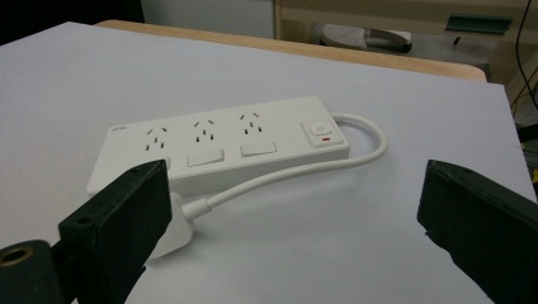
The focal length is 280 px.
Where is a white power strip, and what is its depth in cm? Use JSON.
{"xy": [226, 146], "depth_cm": 23.6}
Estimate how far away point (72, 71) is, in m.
0.414
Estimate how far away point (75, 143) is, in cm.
28.6
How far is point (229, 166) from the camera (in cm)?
21.8
